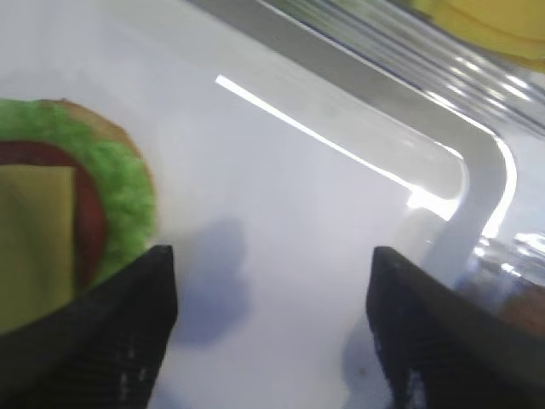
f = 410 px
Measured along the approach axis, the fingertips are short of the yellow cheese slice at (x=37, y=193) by 5 cm.
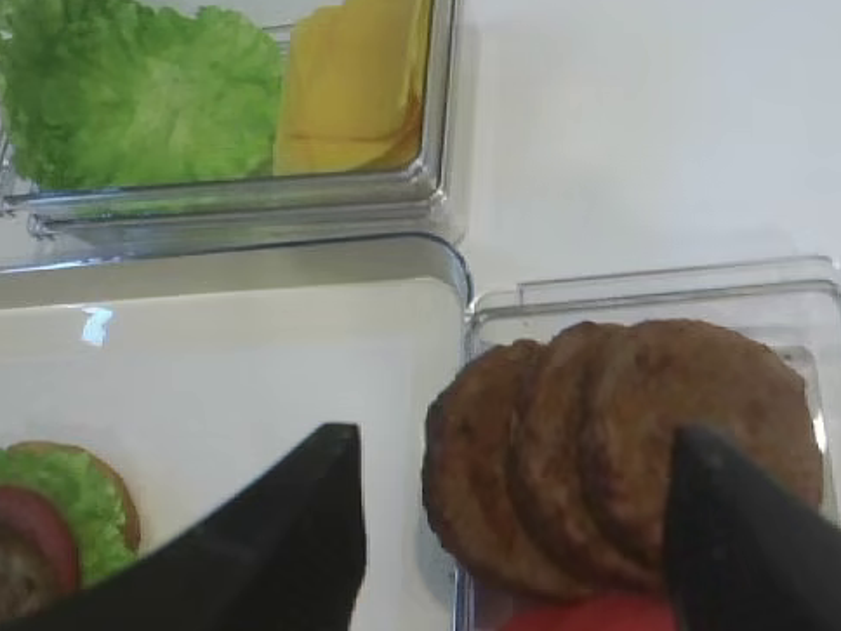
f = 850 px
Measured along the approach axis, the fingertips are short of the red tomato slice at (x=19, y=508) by 18 cm.
